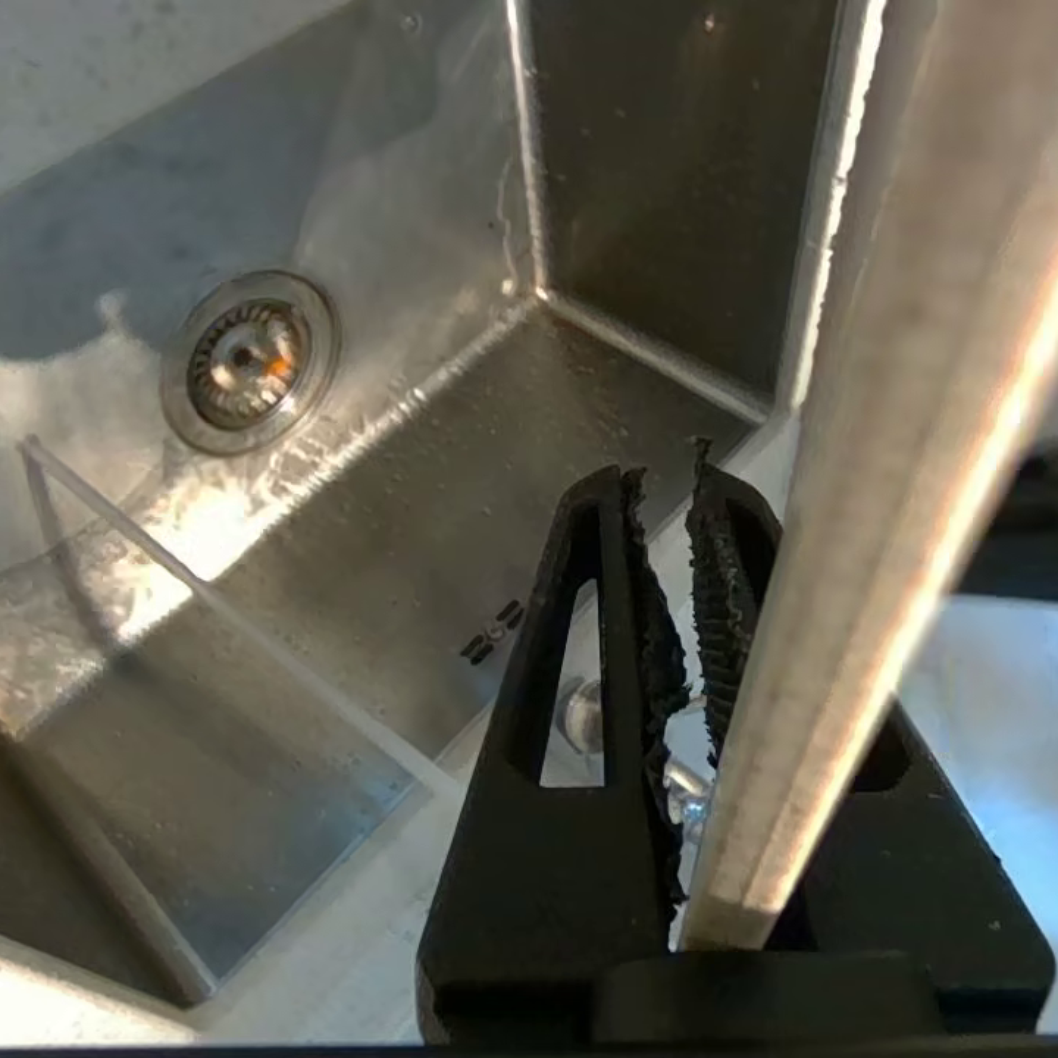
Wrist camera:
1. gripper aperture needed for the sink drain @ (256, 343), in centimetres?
About 11 centimetres, judging by the image.
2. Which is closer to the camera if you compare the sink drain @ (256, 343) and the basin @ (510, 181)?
Pretty sure it's the sink drain.
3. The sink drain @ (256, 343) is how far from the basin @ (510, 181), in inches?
Roughly 8 inches.
